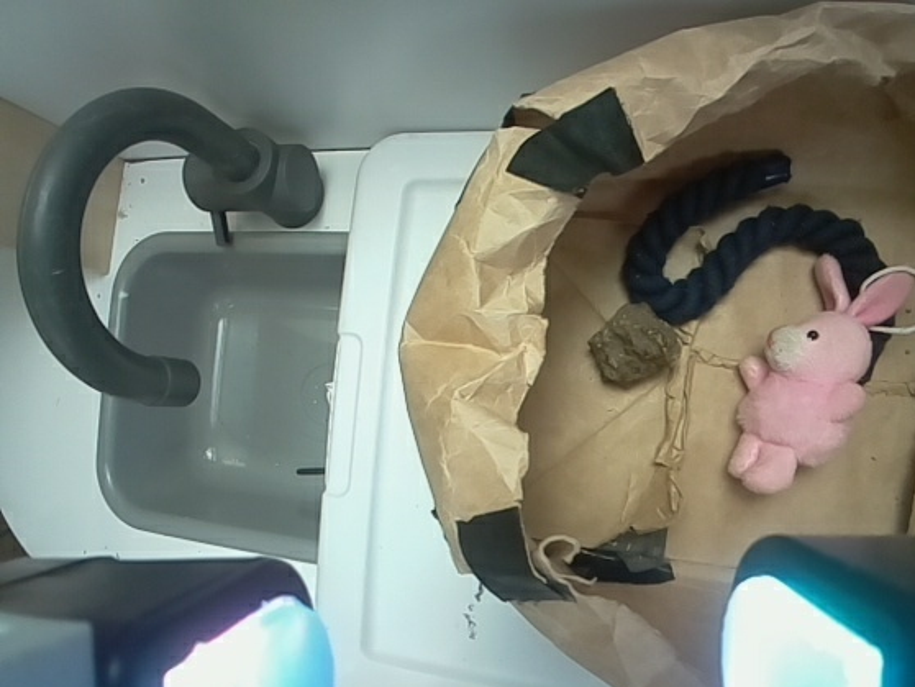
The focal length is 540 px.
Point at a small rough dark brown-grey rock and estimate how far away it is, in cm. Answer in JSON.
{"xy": [633, 345], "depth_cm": 22.3}
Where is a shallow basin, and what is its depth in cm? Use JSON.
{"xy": [246, 394], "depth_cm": 37.2}
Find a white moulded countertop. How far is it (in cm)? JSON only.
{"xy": [386, 574], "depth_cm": 27.0}
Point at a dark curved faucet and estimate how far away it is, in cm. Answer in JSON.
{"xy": [72, 215], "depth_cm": 18.0}
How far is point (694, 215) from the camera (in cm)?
22.9
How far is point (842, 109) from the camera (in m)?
0.20
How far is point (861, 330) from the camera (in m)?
0.20
